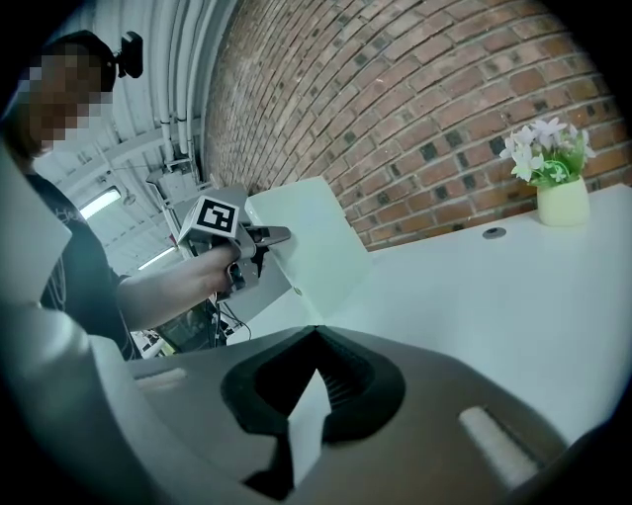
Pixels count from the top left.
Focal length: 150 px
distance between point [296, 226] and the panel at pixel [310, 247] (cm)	5.8
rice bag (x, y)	Not in frame
